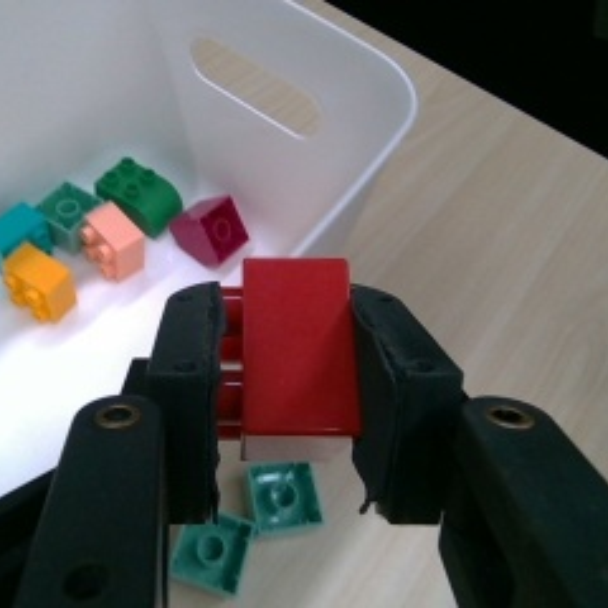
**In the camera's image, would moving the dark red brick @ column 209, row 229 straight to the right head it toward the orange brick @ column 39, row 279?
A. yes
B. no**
B.

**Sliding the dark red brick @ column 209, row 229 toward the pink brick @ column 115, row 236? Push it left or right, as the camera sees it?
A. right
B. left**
B.

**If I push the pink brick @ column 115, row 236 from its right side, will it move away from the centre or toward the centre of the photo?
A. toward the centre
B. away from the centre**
B.

